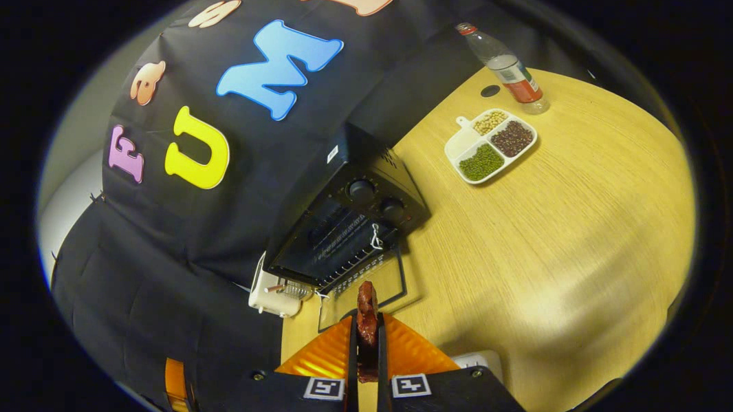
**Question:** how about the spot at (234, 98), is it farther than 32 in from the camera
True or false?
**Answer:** False.

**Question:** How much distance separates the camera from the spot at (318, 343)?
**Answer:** 8.8 cm.

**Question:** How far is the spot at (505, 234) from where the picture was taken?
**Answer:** 24.0 cm.

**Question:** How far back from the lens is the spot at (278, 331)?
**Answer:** 103.0 cm.

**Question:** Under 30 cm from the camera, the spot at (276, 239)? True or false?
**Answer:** False.

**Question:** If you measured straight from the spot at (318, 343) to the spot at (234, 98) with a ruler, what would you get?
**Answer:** 72.9 cm.

